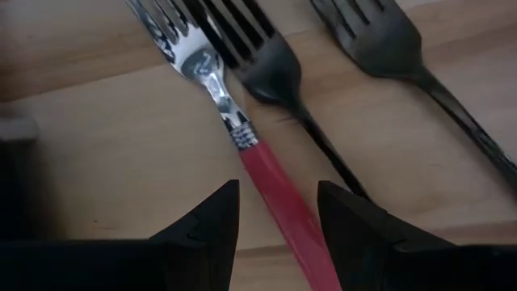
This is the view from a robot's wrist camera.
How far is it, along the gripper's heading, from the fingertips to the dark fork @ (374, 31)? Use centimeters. The dark fork @ (374, 31) is 2.0 centimeters ahead.
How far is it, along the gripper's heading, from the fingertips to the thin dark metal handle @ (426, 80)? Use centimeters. The thin dark metal handle @ (426, 80) is 1.3 centimeters ahead.
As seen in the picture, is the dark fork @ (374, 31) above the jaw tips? Yes.
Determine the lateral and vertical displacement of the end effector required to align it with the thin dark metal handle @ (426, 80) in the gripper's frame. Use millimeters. The in-plane displacement from the gripper axis to the thin dark metal handle @ (426, 80) amounts to 58 millimeters right and 45 millimeters up.
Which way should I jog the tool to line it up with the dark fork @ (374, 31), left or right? It's right for the dark fork @ (374, 31).
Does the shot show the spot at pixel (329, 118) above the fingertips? Yes.
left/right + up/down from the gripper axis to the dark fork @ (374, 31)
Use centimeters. In the gripper's own frame, pointing the fingers straight at the dark fork @ (374, 31) calls for a shift of 3.7 centimeters right and 6.4 centimeters up.
